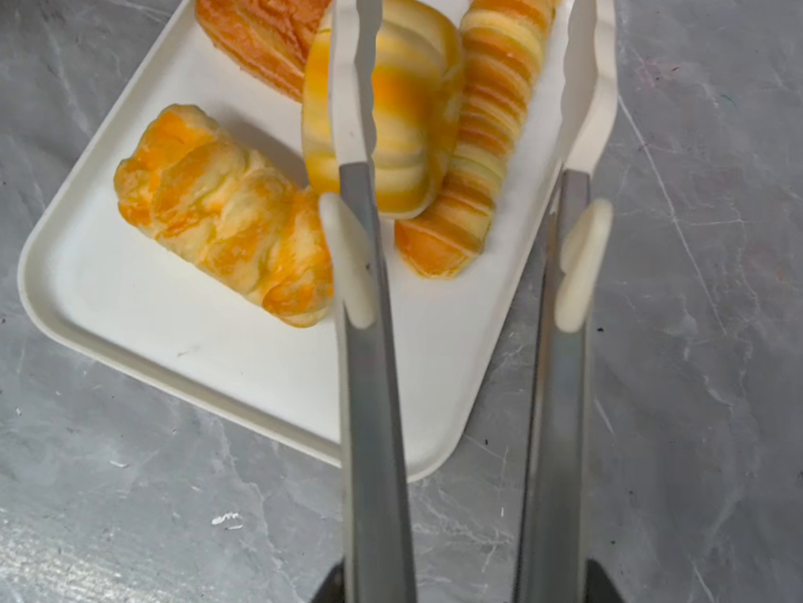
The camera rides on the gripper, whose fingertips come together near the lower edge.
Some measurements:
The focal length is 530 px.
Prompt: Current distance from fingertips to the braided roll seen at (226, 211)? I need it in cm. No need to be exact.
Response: The braided roll seen at (226, 211) is 19 centimeters away.

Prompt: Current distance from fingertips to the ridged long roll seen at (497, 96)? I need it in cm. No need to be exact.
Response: The ridged long roll seen at (497, 96) is 25 centimeters away.

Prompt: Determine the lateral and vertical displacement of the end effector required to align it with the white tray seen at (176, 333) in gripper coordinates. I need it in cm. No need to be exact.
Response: To line the gripper up with the white tray seen at (176, 333) in its own frame, it should move 14 centimeters left and 5 centimeters down.

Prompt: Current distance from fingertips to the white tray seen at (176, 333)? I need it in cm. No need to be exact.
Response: The white tray seen at (176, 333) is 22 centimeters away.

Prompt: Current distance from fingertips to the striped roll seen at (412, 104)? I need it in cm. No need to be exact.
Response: The striped roll seen at (412, 104) is 18 centimeters away.

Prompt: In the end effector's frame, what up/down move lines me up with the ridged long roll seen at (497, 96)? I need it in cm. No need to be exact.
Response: The gripper's vertical error to the ridged long roll seen at (497, 96), expressed in its own frame, is 4 centimeters up.

